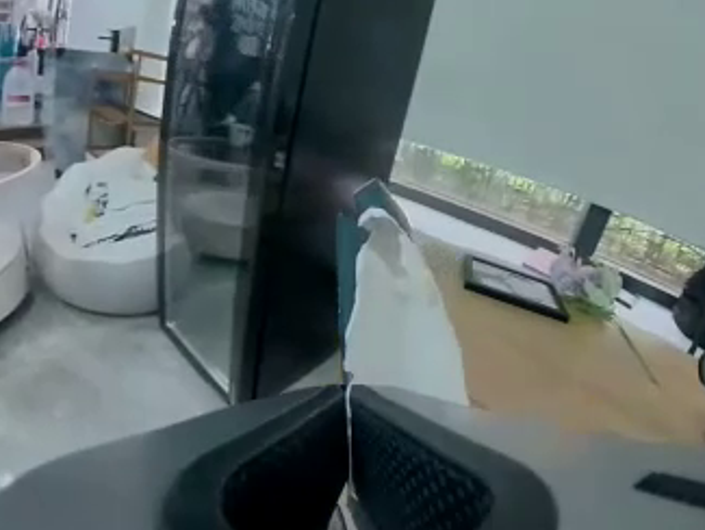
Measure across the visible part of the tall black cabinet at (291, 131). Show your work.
Real size ≈ 49.3 cm
Edges: (166, 100), (393, 157)
Apparent size = √((393 - 166)² + (157 - 100)²) = 234 px
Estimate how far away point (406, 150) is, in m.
1.379
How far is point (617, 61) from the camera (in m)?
0.751
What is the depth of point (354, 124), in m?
0.573
